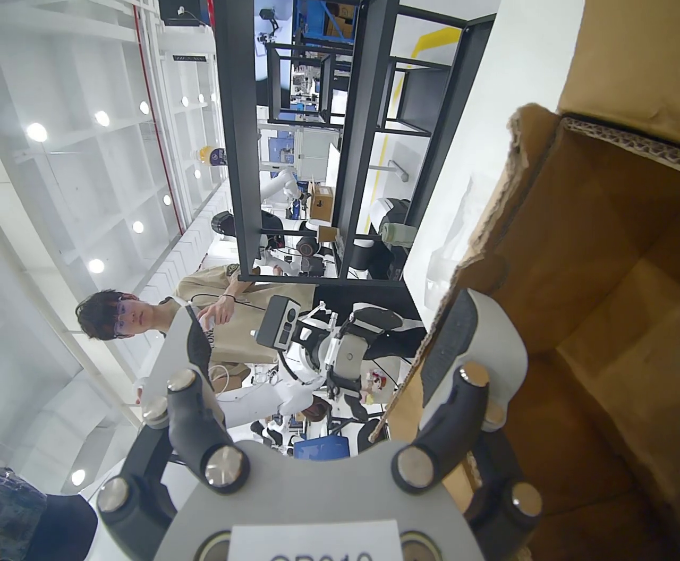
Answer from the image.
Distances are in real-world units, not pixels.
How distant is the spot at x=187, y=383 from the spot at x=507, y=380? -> Approx. 0.093 m.
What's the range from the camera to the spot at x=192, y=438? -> Approx. 0.062 m.
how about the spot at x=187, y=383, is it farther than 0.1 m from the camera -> Nope.
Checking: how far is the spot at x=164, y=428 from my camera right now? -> Approx. 0.074 m.
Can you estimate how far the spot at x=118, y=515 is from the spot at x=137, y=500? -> Approx. 0.005 m.
